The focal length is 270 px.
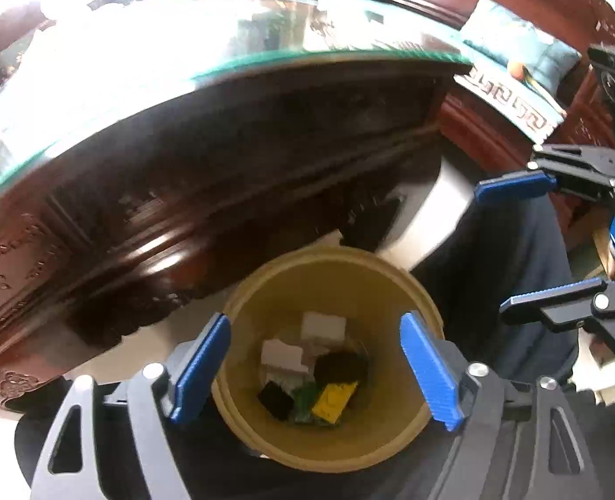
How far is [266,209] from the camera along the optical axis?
11.21 inches

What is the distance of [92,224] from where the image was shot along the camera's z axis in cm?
17.1

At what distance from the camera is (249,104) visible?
18.1 cm

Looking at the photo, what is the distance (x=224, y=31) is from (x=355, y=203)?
27.6 centimetres

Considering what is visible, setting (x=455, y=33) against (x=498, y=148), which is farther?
(x=455, y=33)

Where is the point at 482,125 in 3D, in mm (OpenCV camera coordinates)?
(492, -349, 586)

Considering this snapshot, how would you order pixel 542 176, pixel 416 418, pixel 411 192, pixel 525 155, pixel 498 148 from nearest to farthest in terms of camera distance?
pixel 542 176
pixel 416 418
pixel 411 192
pixel 525 155
pixel 498 148

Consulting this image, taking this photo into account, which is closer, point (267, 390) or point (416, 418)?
point (416, 418)

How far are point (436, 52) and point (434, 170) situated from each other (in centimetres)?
24.7

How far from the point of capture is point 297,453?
0.244m

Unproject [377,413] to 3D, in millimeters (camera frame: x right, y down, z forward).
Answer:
(111, 265, 369)

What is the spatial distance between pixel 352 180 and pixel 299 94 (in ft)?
0.502

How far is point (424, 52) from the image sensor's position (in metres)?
0.203

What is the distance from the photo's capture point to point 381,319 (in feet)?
1.402

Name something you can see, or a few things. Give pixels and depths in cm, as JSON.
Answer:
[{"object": "yellow wrapper", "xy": [335, 399], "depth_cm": 42.9}, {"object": "round yellow-tan bin", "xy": [271, 304], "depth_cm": 40.0}]

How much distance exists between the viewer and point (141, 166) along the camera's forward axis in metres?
0.166

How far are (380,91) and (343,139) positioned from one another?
0.225 ft

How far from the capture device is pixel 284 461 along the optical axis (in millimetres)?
219
